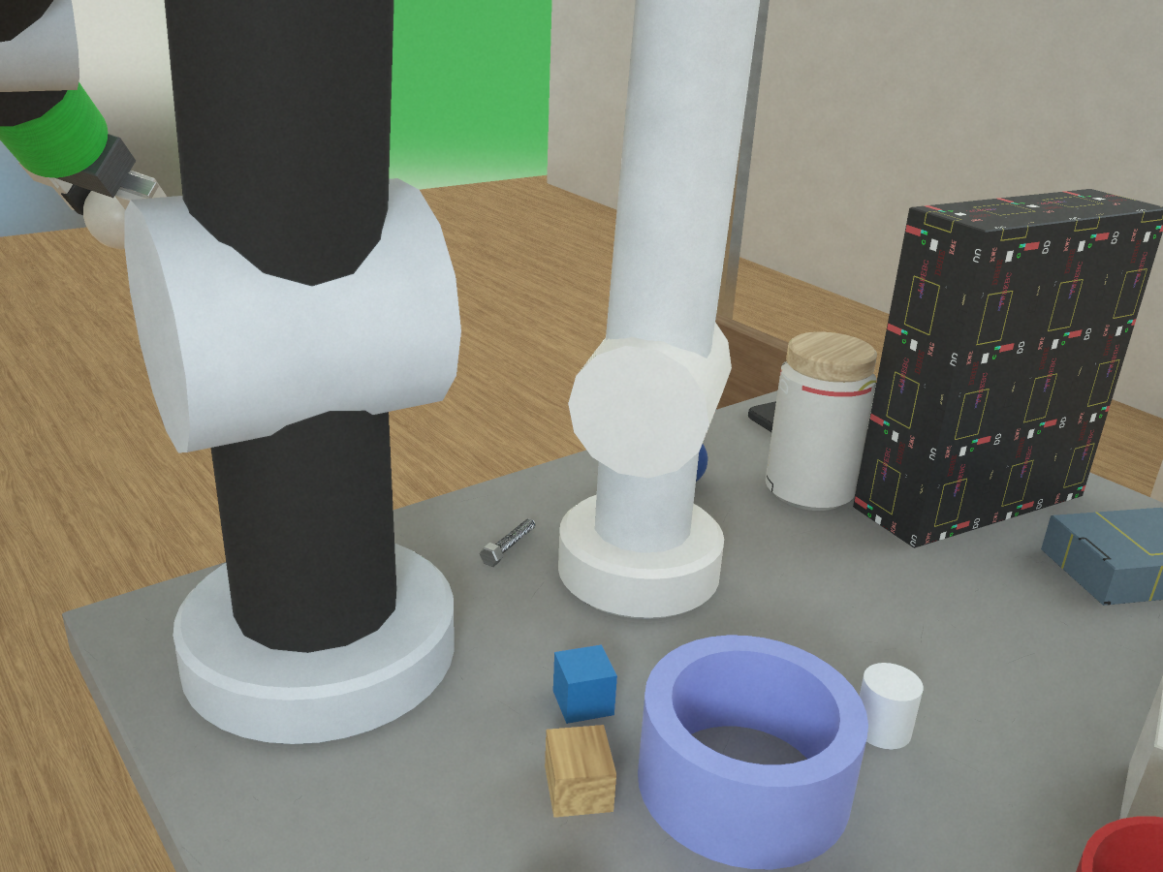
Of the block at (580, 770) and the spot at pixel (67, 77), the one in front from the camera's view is the block at (580, 770).
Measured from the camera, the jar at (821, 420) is six hundred seventy-seven millimetres away.
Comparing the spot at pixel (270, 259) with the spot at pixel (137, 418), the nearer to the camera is the spot at pixel (270, 259).
